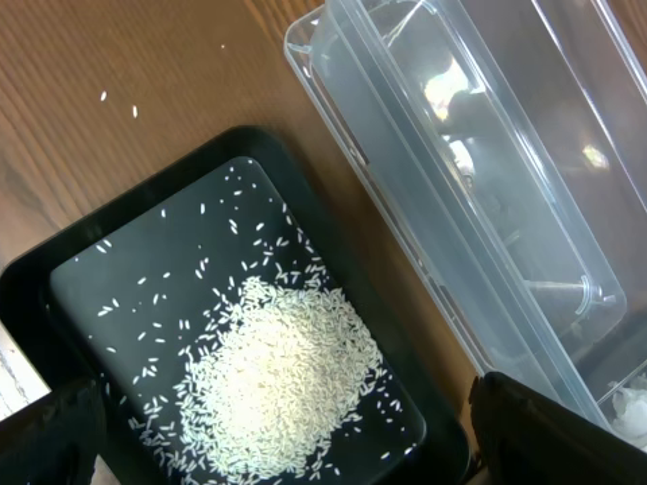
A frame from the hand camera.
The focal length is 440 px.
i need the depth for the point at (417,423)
From the look of it, the point at (417,423) is 12.9 inches from the camera.
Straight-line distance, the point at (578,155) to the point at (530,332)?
The point at (530,332) lies at a distance from the point at (578,155) of about 5.6 inches.
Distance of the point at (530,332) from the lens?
The camera's distance to the point at (530,332) comes out to 10.0 inches.
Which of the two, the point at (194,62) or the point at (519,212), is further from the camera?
Of the point at (194,62) and the point at (519,212), the one sitting further away is the point at (519,212).
